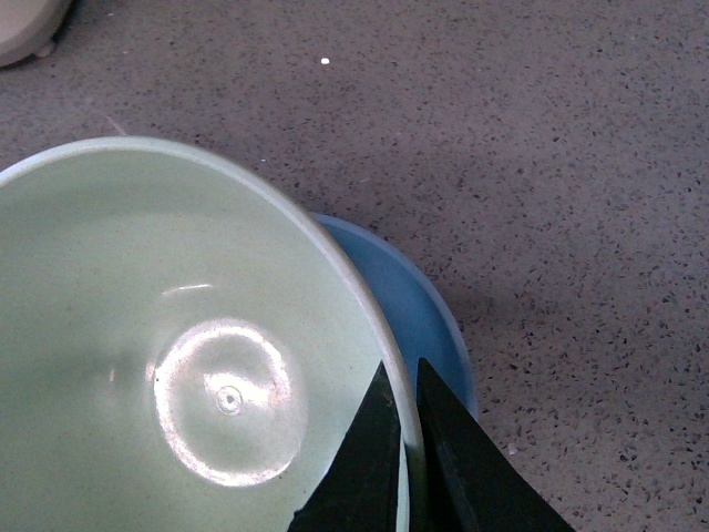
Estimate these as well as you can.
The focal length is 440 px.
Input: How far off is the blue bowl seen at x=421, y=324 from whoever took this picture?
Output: 141 mm
